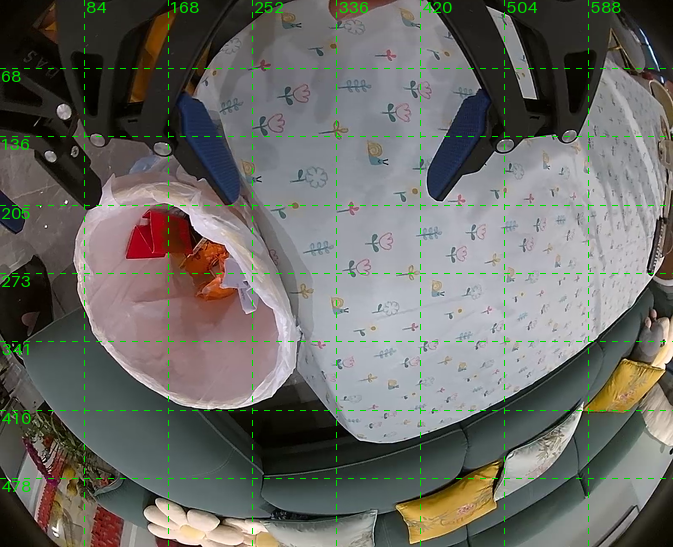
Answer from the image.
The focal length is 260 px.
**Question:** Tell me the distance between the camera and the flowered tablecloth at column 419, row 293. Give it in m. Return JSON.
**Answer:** {"answer_m": 0.241}

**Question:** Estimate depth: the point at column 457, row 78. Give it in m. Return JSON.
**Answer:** {"answer_m": 0.157}

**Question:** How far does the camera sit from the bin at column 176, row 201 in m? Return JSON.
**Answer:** {"answer_m": 0.154}

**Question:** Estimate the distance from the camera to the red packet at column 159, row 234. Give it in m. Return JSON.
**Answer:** {"answer_m": 0.258}

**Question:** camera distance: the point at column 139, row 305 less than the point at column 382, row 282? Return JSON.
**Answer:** {"answer": false}

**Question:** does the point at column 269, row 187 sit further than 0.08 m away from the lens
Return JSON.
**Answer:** {"answer": true}

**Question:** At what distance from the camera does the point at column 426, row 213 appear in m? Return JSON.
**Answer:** {"answer_m": 0.208}

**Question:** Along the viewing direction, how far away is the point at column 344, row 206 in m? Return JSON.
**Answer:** {"answer_m": 0.200}

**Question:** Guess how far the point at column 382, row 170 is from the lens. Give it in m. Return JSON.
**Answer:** {"answer_m": 0.190}

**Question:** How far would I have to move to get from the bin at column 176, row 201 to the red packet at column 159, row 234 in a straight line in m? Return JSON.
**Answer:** {"answer_m": 0.144}

